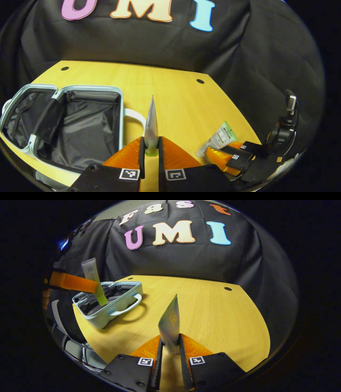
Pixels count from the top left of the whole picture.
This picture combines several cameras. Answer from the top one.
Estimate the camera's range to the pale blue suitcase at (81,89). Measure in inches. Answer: Approximately 11.2 in.
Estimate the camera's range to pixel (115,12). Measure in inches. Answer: Approximately 15.5 in.
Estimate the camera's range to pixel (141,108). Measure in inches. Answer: Approximately 15.3 in.
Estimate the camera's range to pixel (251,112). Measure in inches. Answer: Approximately 26.6 in.
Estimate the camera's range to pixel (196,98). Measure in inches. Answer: Approximately 21.2 in.
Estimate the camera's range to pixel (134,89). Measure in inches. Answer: Approximately 18.4 in.
